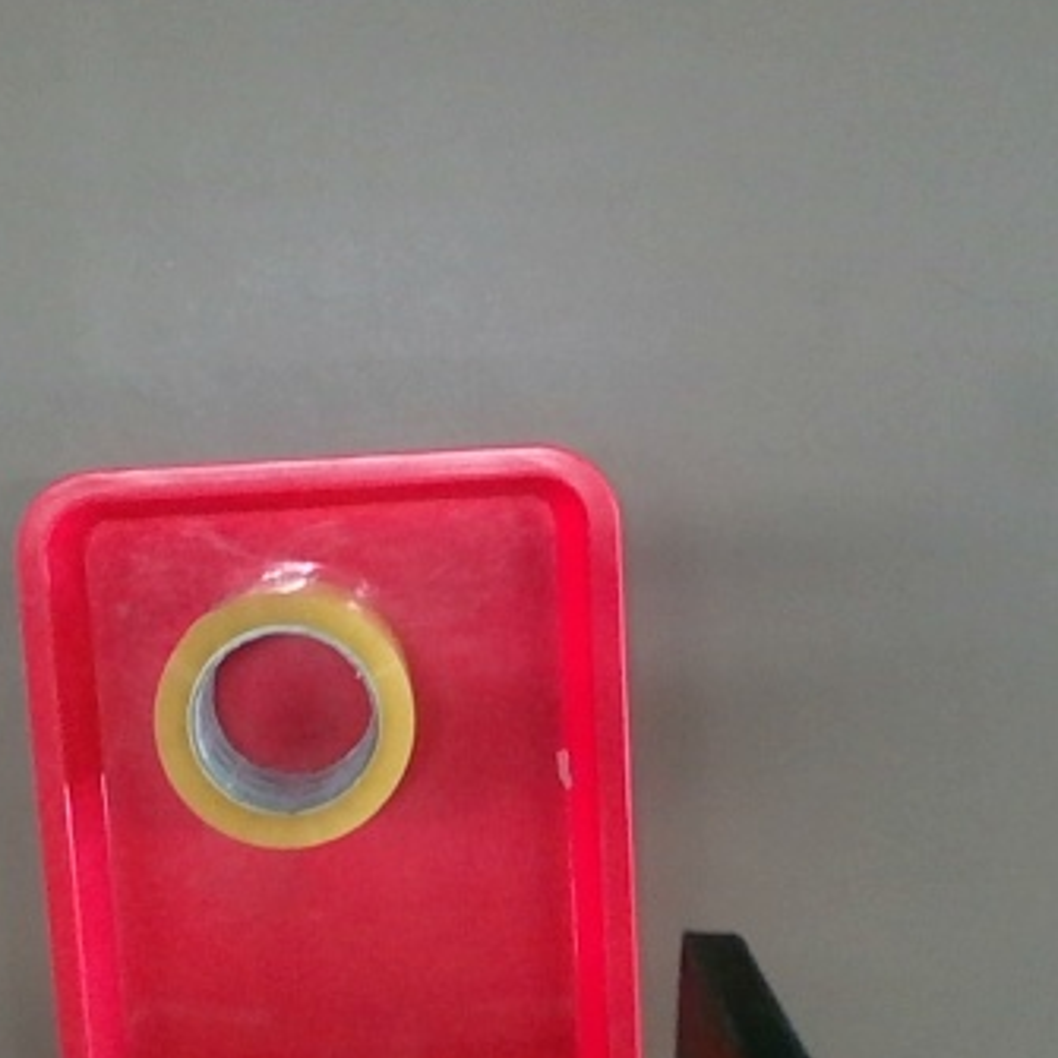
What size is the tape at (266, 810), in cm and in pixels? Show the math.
Physical size ≈ 11.0 cm
Edge pixels: (155, 734), (412, 703)
Size in the image = √((412 − 155)² + (734 − 703)²) = 259 px
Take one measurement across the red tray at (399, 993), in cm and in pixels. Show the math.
Physical size ≈ 26.7 cm
Edge pixels: (41, 835), (628, 801)
Size in the image = √((628 − 41)² + (835 − 801)²) = 588 px
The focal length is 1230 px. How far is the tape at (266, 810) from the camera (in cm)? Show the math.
Depth = focal length × physical size ÷ size in the image = 1230 × 11.0 ÷ 259 = 52.2 cm
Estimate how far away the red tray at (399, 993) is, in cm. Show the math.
Depth = focal length × physical size ÷ size in the image = 1230 × 26.7 ÷ 588 = 55.9 cm
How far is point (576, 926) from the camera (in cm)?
58.6
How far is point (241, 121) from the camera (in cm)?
55.3
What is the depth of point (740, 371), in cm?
56.6
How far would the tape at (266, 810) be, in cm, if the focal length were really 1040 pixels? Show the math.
Depth = focal length × physical size ÷ size in the image = 1040 × 11.0 ÷ 259 = 44.2 cm
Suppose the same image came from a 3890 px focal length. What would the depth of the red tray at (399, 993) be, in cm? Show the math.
Depth = focal length × physical size ÷ size in the image = 3890 × 26.7 ÷ 588 = 176.6 cm
